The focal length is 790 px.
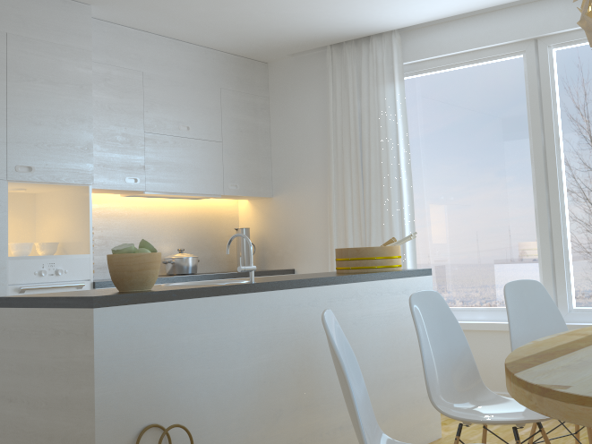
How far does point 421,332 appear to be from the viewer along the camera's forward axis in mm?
2956

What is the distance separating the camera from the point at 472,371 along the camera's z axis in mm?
3160

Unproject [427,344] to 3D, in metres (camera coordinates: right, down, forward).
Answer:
(0.49, 0.46, 3.00)

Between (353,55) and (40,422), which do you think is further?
(353,55)

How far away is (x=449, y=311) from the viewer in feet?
10.4

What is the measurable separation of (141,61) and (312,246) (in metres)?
1.99

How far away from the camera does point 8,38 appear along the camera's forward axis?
452 centimetres

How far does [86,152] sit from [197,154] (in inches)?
47.1

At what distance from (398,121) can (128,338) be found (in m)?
3.52

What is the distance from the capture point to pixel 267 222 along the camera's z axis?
6.69 metres

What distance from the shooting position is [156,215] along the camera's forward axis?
6136mm

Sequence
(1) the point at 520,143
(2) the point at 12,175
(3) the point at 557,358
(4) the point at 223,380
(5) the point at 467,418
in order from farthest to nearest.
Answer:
1. (1) the point at 520,143
2. (2) the point at 12,175
3. (4) the point at 223,380
4. (5) the point at 467,418
5. (3) the point at 557,358

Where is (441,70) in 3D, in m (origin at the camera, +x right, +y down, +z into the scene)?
(1.08, -1.12, 5.78)

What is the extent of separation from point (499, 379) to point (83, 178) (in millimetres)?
3046

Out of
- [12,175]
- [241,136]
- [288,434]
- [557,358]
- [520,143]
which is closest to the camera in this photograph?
[557,358]

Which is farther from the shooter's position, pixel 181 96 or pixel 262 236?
pixel 262 236

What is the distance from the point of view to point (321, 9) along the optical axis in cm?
527

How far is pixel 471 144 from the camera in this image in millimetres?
5654

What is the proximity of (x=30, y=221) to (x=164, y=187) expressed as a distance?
94 cm

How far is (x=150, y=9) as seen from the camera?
16.8 feet

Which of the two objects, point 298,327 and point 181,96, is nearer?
point 298,327

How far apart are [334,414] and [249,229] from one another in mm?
3034

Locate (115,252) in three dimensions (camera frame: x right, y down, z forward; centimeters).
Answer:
(-67, 11, 298)
